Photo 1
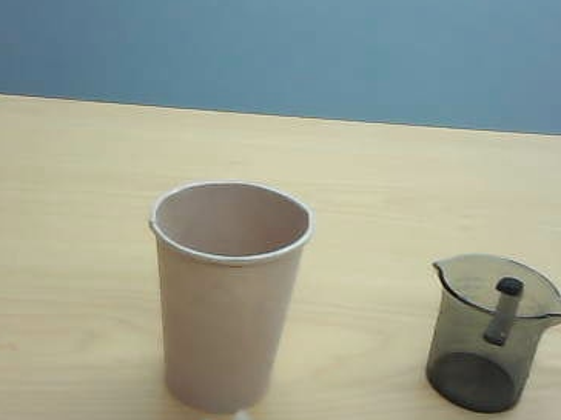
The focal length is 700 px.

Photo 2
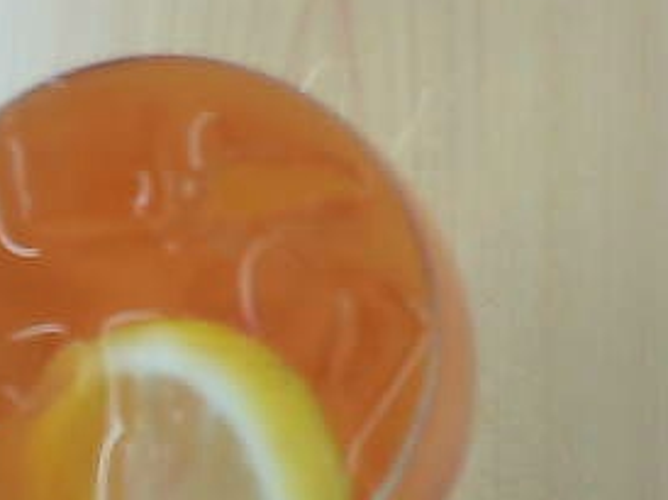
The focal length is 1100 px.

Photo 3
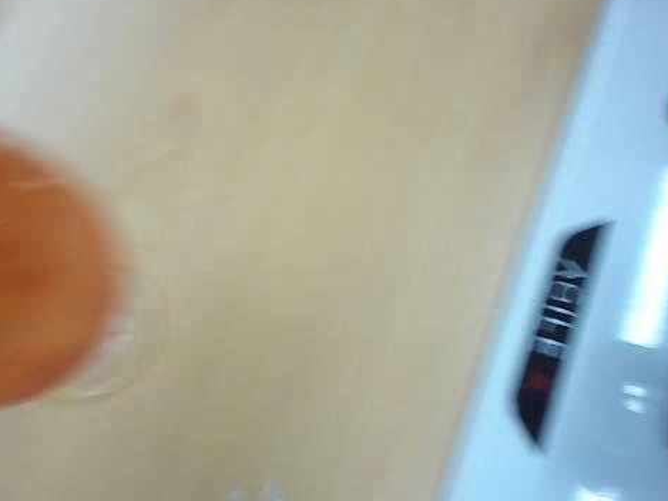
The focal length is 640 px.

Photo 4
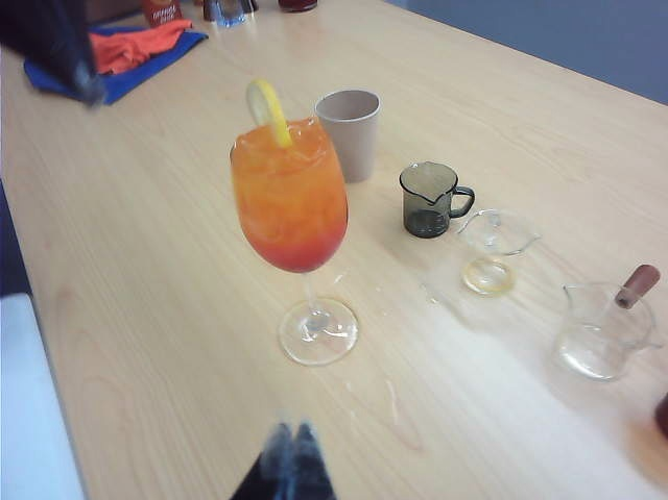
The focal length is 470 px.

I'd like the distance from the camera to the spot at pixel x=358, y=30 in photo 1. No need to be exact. 27 in
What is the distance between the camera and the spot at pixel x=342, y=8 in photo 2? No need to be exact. 14 in
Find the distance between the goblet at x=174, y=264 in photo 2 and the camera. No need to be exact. 5 in
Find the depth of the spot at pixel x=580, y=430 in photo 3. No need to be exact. 15 in
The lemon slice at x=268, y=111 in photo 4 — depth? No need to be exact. 12 in
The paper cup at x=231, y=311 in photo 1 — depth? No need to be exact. 12 in
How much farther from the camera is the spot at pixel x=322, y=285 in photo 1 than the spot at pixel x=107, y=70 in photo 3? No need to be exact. 3 in
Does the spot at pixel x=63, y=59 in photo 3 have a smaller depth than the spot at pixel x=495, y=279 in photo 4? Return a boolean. true
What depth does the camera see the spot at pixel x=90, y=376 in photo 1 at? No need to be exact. 14 in
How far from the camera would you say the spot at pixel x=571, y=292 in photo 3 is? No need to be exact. 16 in
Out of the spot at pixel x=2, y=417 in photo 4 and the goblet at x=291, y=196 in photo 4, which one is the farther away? the spot at pixel x=2, y=417 in photo 4
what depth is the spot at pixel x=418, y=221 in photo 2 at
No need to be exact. 13 in
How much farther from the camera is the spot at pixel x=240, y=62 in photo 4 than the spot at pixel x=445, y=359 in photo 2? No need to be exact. 22 in
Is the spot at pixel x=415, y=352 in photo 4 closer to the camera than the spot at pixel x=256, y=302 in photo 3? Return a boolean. false
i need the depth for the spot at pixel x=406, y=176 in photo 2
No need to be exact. 13 in
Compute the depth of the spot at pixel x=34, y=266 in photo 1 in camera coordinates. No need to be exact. 17 in
